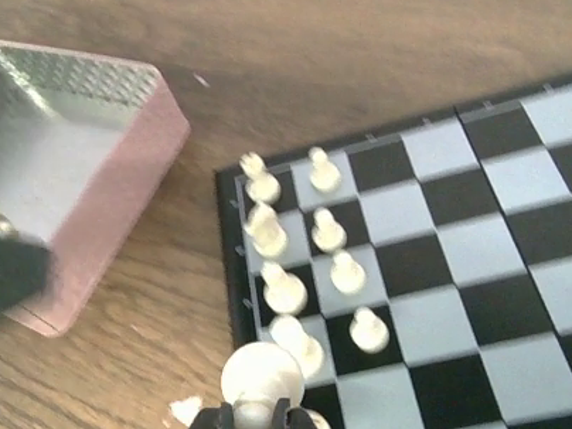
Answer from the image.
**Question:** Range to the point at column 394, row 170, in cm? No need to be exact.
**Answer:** 30cm

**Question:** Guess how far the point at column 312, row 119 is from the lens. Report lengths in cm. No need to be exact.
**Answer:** 36cm

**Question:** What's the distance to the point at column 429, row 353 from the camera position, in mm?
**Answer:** 247mm

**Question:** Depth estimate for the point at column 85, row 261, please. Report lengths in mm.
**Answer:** 312mm

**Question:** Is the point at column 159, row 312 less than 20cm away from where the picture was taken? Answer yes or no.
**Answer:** no

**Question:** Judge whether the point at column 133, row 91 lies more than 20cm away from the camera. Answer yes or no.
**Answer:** yes

